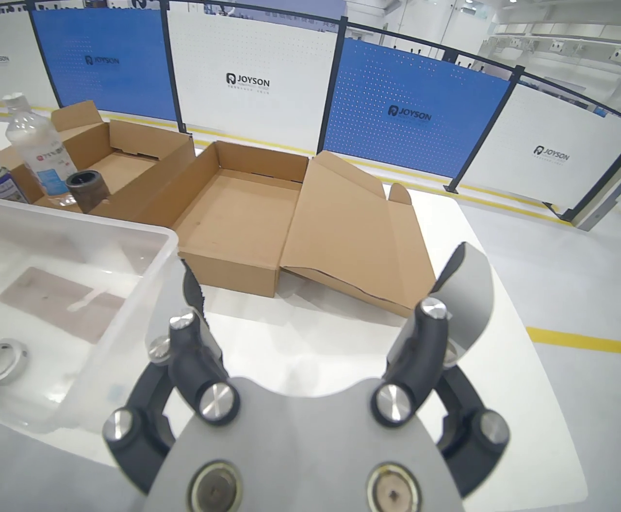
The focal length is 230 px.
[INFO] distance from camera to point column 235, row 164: 53.4 cm
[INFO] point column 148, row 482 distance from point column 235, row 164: 55.9 cm
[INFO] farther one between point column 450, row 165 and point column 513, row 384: point column 450, row 165
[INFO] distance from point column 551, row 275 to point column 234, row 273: 231.9 cm
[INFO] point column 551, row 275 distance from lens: 162.9 cm
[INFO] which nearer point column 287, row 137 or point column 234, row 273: point column 234, row 273
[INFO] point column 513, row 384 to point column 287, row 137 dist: 251.4 cm
